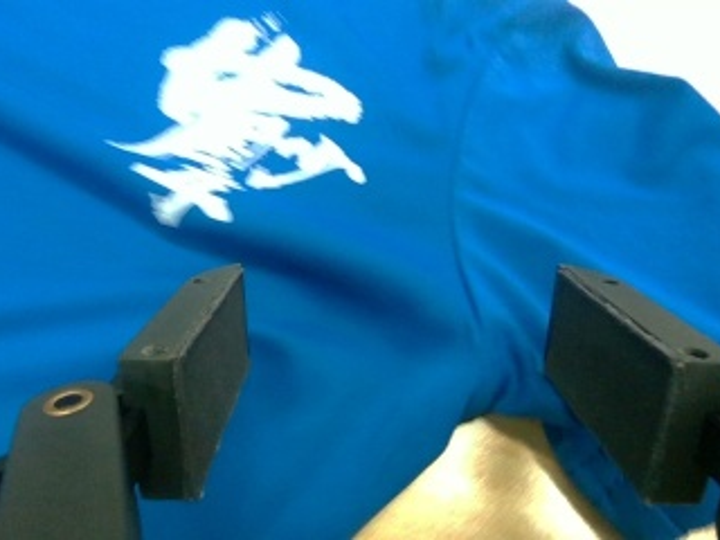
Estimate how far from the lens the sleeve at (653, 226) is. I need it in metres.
The camera is 0.125 metres from the sleeve at (653, 226).
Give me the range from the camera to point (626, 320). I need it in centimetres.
I'd say 7.4 centimetres.
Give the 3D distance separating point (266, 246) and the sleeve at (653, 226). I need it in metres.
My estimate is 0.097 metres.
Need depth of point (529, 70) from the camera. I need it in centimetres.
Looks like 15.9 centimetres.
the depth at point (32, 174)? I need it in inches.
4.9 inches or so.
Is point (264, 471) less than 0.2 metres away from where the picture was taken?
yes
